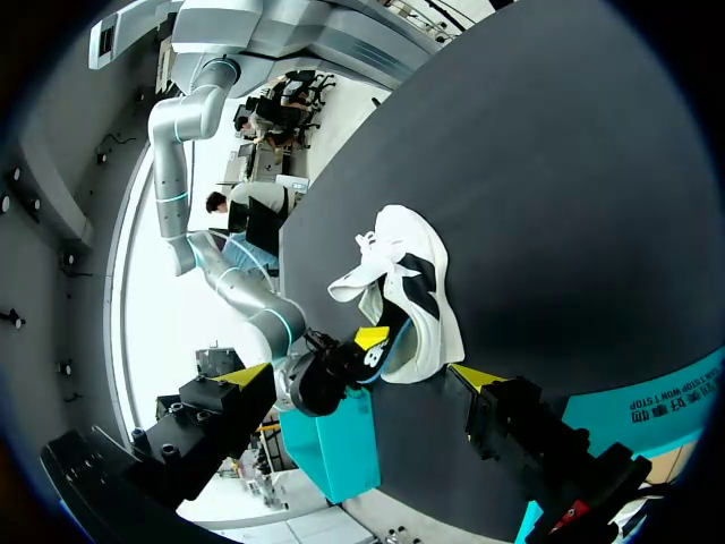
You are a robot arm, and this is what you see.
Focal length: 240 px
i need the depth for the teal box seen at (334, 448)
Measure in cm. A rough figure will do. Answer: 41 cm
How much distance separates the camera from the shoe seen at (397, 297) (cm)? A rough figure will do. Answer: 31 cm
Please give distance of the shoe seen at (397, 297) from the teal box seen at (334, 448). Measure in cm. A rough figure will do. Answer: 37 cm
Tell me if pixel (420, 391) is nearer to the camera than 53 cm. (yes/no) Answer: yes
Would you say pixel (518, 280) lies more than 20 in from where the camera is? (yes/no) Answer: no
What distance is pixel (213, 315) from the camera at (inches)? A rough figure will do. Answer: 103 in
